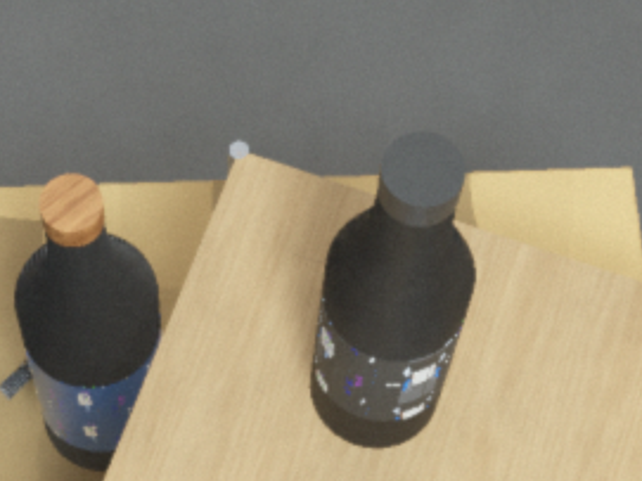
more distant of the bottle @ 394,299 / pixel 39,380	pixel 39,380
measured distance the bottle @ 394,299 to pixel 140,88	49.9 inches
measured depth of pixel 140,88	77.9 inches
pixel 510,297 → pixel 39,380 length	10.7 inches
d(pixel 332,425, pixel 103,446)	10.1 inches
